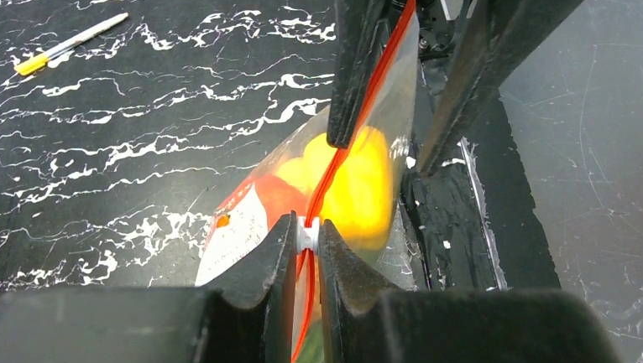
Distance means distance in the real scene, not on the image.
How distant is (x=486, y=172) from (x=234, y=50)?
332 mm

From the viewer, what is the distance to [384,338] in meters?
0.031

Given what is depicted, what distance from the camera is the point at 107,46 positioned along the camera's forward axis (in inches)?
18.81

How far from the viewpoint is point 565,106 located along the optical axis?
15.78 inches

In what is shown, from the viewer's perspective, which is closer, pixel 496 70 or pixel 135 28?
pixel 496 70

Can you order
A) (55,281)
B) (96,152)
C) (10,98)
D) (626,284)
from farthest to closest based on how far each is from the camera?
(10,98) → (96,152) → (55,281) → (626,284)

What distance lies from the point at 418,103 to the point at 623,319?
282mm

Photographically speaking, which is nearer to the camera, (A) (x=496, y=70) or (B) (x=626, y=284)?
(A) (x=496, y=70)

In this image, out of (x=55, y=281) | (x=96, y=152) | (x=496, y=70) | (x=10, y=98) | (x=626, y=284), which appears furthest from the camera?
(x=10, y=98)

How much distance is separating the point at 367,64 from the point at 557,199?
34.9 centimetres

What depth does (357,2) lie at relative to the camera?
95 millimetres

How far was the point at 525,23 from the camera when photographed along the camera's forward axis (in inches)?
3.53

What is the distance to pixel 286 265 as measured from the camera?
99mm

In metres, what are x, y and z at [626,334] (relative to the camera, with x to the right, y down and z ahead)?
(0.272, 0.136, 0.326)

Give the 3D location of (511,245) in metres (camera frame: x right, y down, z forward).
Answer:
(0.185, 0.062, 0.356)

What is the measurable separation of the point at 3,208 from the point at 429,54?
534 mm

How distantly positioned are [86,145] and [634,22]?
667mm

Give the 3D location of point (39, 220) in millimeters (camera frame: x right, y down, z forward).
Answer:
(-325, 45, 405)

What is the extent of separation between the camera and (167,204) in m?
0.399

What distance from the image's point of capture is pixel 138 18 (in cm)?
48.9

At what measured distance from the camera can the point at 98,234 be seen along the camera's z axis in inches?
15.49

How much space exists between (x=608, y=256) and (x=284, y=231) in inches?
14.42

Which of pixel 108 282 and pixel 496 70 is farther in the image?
pixel 108 282
